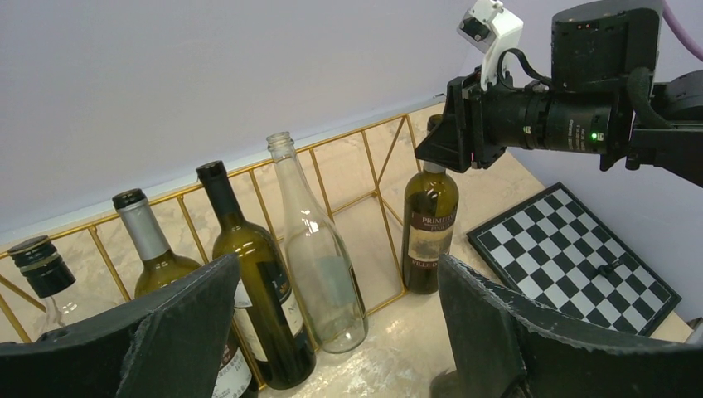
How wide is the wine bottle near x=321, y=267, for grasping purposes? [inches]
2.8 inches or so.
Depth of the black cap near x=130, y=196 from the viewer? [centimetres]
34.1 centimetres, roughly.
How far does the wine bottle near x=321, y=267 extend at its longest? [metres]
Roughly 0.298 metres.
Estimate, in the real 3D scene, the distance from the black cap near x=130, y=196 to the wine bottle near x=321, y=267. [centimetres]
Around 22.3 centimetres, point to point.
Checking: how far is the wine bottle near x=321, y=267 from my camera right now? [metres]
Roughly 0.450 metres.
